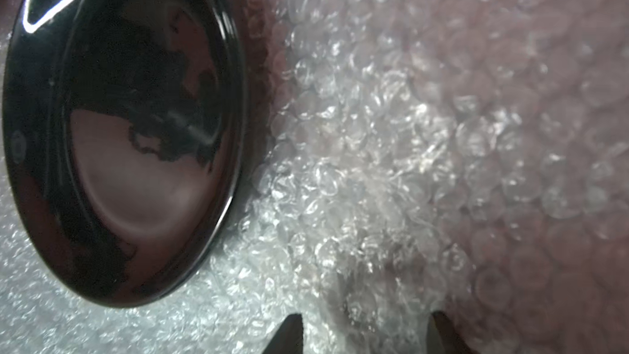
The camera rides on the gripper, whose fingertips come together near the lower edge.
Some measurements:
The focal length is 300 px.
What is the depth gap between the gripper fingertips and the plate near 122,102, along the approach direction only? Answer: approx. 2.9 inches
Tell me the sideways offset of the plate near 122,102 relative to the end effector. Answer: 4.4 inches to the left
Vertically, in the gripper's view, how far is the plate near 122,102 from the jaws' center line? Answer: 1.9 inches up
